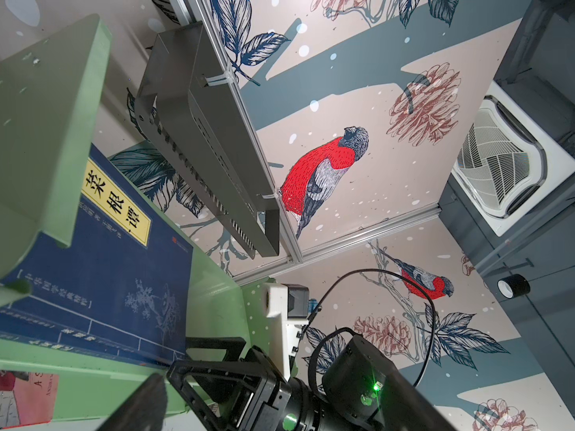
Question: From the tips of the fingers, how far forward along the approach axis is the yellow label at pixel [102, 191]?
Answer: approximately 14.3 cm

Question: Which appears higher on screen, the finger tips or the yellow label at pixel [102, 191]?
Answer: the yellow label at pixel [102, 191]

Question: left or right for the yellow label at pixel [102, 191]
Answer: left

